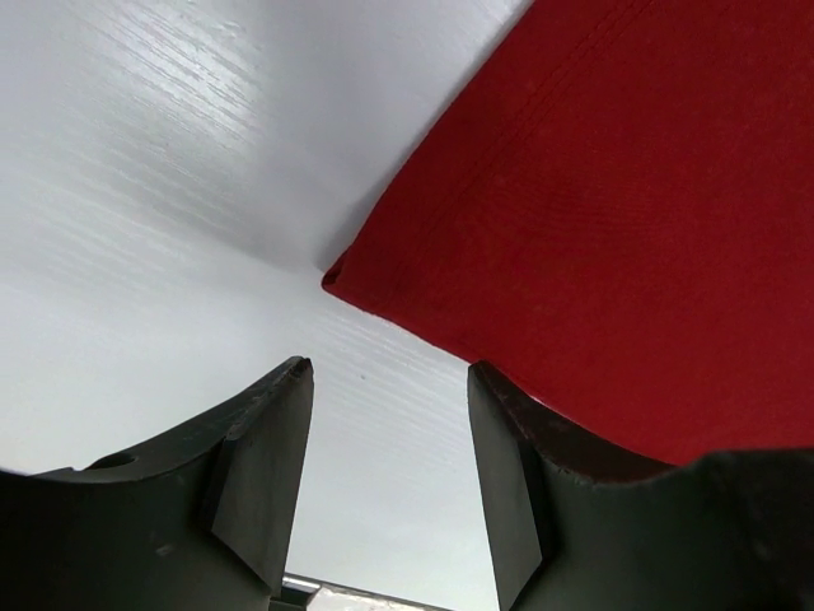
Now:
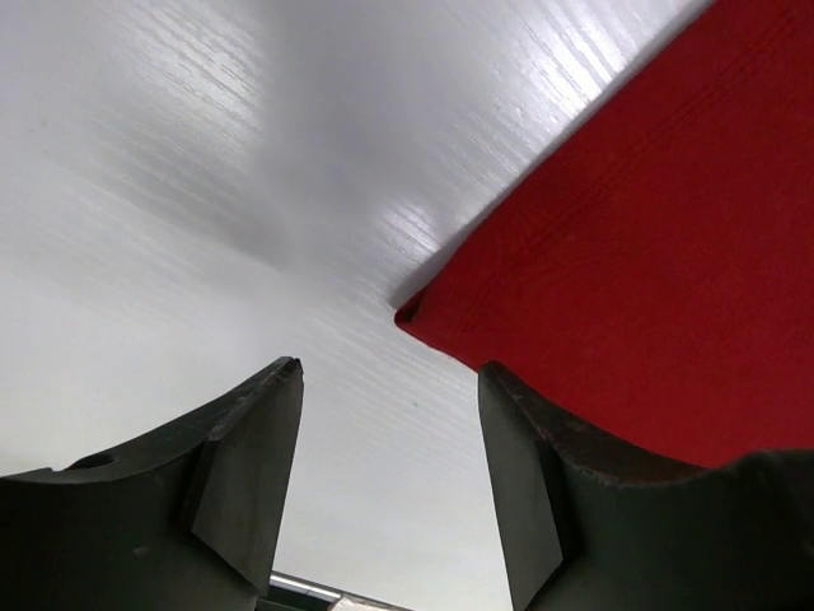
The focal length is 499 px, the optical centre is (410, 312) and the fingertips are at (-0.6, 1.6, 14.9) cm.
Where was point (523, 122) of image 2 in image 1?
[434, 58]
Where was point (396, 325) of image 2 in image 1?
[323, 288]
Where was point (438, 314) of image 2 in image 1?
[364, 272]
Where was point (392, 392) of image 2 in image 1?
[336, 365]
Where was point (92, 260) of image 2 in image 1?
out of view
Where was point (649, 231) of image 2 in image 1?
[584, 168]
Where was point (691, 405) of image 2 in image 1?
[657, 363]
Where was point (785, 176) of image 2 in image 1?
[726, 98]
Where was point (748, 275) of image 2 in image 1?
[700, 214]
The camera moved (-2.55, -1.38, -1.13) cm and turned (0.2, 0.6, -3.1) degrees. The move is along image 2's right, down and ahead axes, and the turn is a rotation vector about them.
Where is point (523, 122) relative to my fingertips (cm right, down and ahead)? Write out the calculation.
In image 1: (434, 58)
Lens distortion: small
Corrected for the turn = (434, 58) rotated by (-0.2, -0.6, 3.1) degrees = (442, 62)
Disparity in x = 442 − 523 = -81 px
Pixels from centre = 442 − 410 = 32 px
Depth = (focal length × move right − pixels from centre × move ahead) ÷ disparity = (499 × (-2.55) − 32 × (-1.13)) ÷ (-81) = (-1272.45 − (-36.16)) ÷ (-81) = -1236.29 ÷ (-81) = 15.3 cm
Right of the camera = (x − centre x) × depth ÷ focal length = (523 − 410) × 15.3 ÷ 499 = 3.5 cm
Down from the camera = (y − centre y) × depth ÷ focal length = (122 − 312) × 15.3 ÷ 499 = -5.8 cm
Offset = (right, down, depth) − fingertips = (3.5, -5.8, 15.3) − (-0.6, 1.6, 14.9) = (4.1, -7.4, 0.4) cm
If I closed now, would that point be between the fingertips? no
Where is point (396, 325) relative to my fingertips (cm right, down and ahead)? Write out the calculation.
In image 1: (323, 288)
Lens distortion: small
Corrected for the turn = (323, 288) rotated by (-0.2, -0.6, 3.1) degrees = (319, 285)
Disparity in x = 319 − 396 = -77 px
Pixels from centre = 319 − 410 = -91 px
Depth = (focal length × move right − pixels from centre × move ahead) ÷ disparity = (499 × (-2.55) − (-91) × (-1.13)) ÷ (-77) = (-1272.45 − 102.83) ÷ (-77) = -1375.28 ÷ (-77) = 17.9 cm
Right of the camera = (x − centre x) × depth ÷ focal length = (396 − 410) × 17.9 ÷ 499 = -0.5 cm
Down from the camera = (y − centre y) × depth ÷ focal length = (325 − 312) × 17.9 ÷ 499 = 0.5 cm
Offset = (right, down, depth) − fingertips = (-0.5, 0.5, 17.9) − (-0.6, 1.6, 14.9) = (0.1, -1.1, 3.0) cm
If I closed now, would that point be between the fingertips? no
